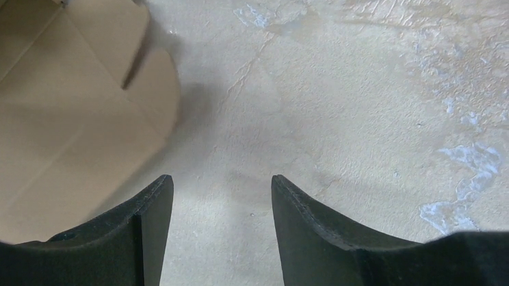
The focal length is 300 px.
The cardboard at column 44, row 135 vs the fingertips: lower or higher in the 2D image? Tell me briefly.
The cardboard at column 44, row 135 is higher in the 2D image.
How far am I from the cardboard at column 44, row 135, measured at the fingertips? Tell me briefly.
The separation between the fingertips and the cardboard at column 44, row 135 measures 15.9 centimeters.
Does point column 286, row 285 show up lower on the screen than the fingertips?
Yes.
